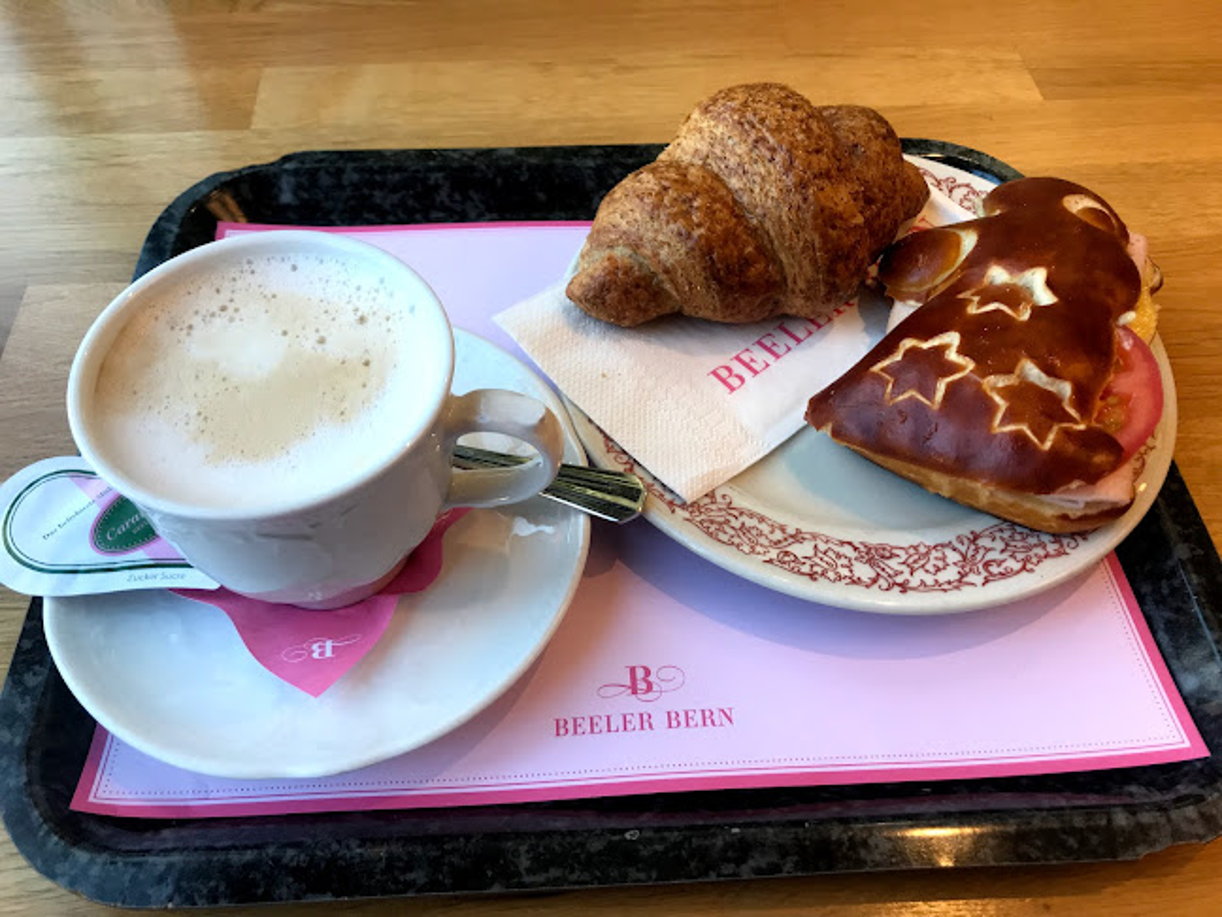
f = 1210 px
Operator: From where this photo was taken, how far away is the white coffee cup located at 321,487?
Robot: Approx. 0.306 meters.
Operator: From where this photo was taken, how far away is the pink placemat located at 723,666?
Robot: Approx. 0.381 meters.
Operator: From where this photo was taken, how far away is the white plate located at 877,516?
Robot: Approx. 0.413 meters.
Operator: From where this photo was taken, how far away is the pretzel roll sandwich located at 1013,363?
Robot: Approx. 0.399 meters.
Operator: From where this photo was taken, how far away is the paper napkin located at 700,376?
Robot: Approx. 0.446 meters.
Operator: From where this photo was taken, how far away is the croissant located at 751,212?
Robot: Approx. 0.448 meters.
